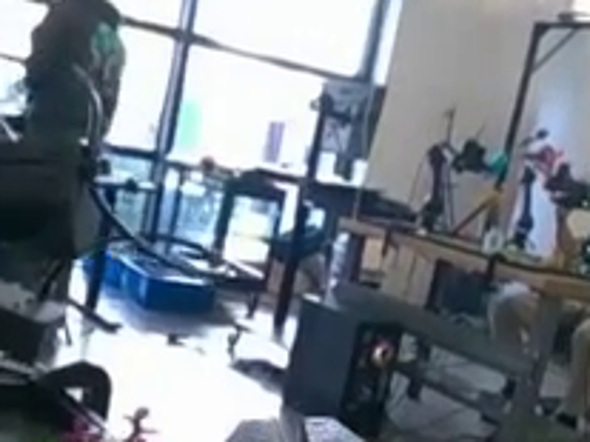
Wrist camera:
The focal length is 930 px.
The 3D distance between the surface at (4, 309) and the surface at (380, 380) comes to 10.7 feet.
The 3D distance between the surface at (229, 75) and the surface at (266, 69) comes to 0.7 feet.
The 3D distance between the surface at (568, 55) and the surface at (580, 414) comes to 5.4 feet.
The surface at (580, 414) sits 12.1 feet from the camera.
Between the surface at (266, 69) and the surface at (380, 380), the lens is nearest to the surface at (380, 380).
Comparing the surface at (568, 55) and the surface at (229, 75), the more distant object is the surface at (229, 75).
In terms of distance to the camera, between the surface at (340, 198) and the surface at (4, 309) the larger belongs to the surface at (340, 198).
